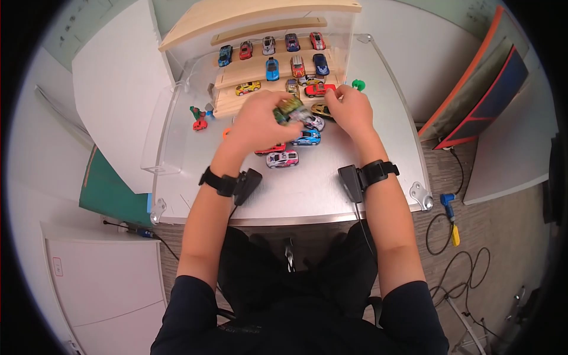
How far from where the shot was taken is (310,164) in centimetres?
36.9

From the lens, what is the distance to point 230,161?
0.274 meters

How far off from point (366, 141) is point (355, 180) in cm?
7.3

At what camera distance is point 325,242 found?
38.34 inches

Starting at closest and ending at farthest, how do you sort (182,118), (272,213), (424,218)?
1. (272,213)
2. (182,118)
3. (424,218)

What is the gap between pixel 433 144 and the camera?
3.390ft

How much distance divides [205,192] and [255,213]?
0.397 ft

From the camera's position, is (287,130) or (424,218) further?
(424,218)

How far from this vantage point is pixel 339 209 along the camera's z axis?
34.0 centimetres

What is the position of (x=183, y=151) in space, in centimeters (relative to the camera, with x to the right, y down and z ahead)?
(-26.7, -7.0, 42.2)

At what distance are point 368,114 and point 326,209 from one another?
200mm

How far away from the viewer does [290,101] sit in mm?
314

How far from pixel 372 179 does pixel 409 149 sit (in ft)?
0.539

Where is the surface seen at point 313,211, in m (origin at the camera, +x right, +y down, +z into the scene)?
(0.055, 0.065, 0.345)

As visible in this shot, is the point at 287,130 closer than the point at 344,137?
Yes

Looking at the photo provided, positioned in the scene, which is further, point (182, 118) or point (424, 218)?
point (424, 218)

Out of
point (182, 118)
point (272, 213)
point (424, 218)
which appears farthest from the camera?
point (424, 218)

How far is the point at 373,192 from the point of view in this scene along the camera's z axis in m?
0.291

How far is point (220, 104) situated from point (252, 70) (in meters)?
0.120

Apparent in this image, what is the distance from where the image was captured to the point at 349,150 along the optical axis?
371 mm

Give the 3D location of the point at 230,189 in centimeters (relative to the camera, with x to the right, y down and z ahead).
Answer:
(-8.7, 1.9, 28.5)

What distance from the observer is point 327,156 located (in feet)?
1.209

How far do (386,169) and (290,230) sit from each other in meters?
0.810
